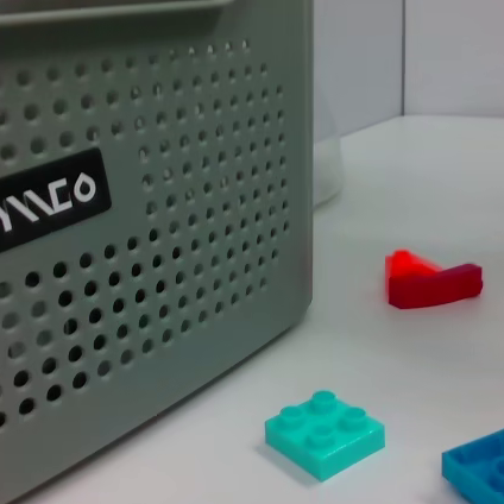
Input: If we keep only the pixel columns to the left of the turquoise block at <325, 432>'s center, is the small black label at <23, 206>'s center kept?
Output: yes
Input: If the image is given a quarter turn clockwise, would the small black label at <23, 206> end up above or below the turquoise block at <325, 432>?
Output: above
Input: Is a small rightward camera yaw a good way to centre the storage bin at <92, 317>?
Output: no
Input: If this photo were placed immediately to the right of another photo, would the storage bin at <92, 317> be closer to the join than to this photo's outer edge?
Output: yes
